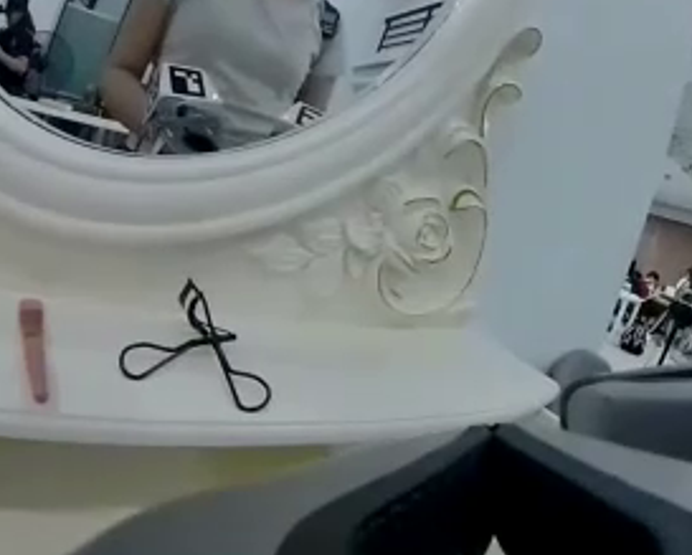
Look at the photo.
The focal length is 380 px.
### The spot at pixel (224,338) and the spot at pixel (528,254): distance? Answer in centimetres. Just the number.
39.0

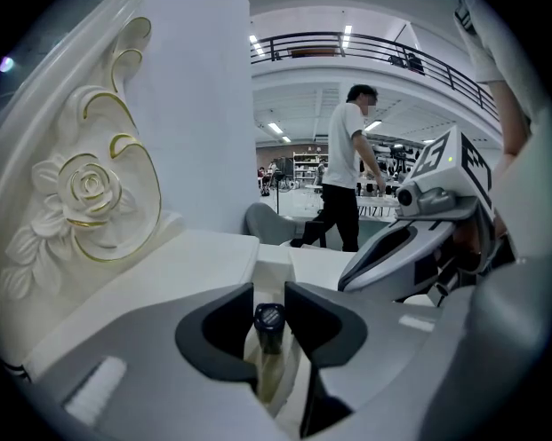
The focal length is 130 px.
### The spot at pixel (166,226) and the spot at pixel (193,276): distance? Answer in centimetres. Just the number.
9.6

